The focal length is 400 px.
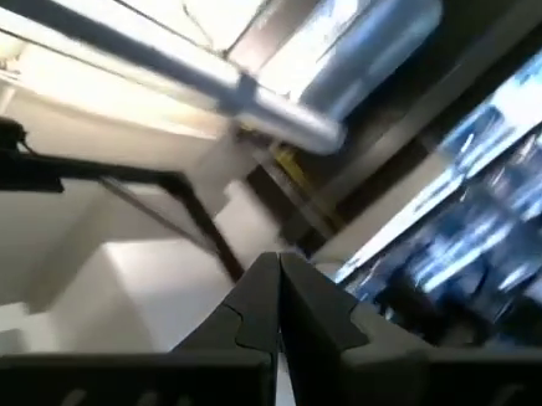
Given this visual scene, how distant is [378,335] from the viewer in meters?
0.06

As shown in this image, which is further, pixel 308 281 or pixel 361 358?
pixel 308 281

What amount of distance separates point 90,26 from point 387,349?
94.0 centimetres

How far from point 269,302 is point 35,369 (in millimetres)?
46

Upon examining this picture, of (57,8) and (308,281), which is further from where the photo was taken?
(57,8)

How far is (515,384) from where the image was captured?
0.04 metres

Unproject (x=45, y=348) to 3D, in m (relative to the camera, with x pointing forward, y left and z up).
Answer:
(2.199, 1.286, -0.828)

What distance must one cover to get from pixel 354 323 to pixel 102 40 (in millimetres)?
948

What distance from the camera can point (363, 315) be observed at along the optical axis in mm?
71

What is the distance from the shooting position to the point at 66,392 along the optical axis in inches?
1.39

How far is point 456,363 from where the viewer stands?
0.04m

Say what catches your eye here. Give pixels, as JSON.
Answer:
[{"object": "ceiling", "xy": [164, 283]}]

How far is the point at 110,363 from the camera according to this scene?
35 mm

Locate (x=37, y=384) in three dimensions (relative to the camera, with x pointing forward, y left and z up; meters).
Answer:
(0.035, 0.021, -0.016)

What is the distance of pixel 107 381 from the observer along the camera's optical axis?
3.5 cm

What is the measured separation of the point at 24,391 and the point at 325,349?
0.144ft

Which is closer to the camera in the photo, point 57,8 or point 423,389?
point 423,389

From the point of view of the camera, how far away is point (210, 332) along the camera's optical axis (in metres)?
0.06
